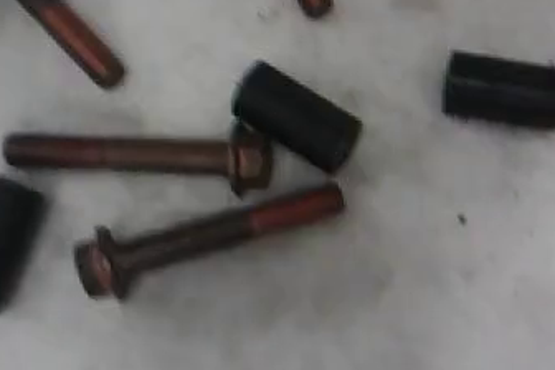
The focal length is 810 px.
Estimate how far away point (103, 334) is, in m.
0.229
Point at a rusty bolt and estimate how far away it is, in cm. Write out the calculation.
Pixel: (240, 159)
Endpoints: (38, 133), (273, 163)
Apparent span = sqrt((273 - 38)^2 + (163 - 133)^2) = 237 px
True span: about 6.6 cm
Depth = focal length * true span / apparent span = 810 * 6.6 / 237 = 22.6 cm
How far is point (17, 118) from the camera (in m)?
0.239
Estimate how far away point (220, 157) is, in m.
0.226
